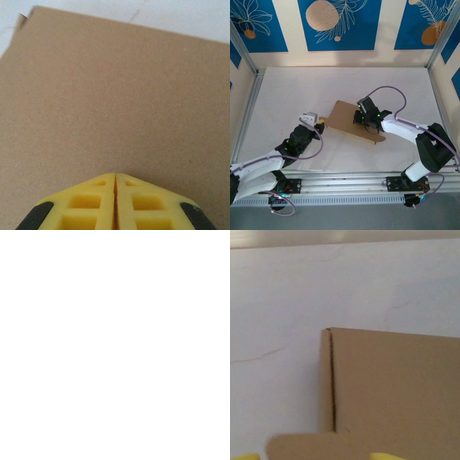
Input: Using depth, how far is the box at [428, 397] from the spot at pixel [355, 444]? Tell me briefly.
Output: My estimate is 3.1 inches.
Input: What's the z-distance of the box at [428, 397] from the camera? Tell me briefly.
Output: Somewhere near 9.0 inches.
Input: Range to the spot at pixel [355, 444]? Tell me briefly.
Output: Roughly 7.0 inches.
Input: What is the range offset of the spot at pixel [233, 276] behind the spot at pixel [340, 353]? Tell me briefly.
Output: The spot at pixel [233, 276] is 7.2 inches farther back.
